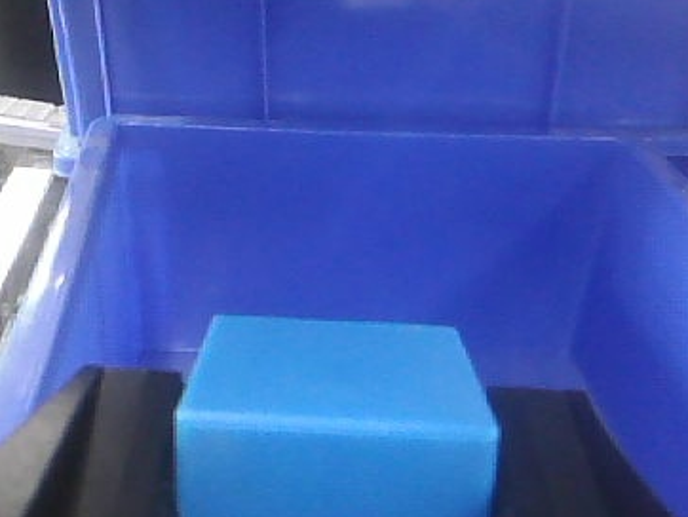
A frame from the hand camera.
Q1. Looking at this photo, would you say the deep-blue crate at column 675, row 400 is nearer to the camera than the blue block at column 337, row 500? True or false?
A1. false

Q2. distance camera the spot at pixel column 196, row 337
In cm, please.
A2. 63.9 cm

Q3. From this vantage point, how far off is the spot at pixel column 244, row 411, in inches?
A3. 4.1 in

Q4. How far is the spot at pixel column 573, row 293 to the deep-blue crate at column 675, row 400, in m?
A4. 0.139 m

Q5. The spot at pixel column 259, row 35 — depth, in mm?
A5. 582 mm

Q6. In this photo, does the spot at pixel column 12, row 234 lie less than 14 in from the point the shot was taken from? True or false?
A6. false

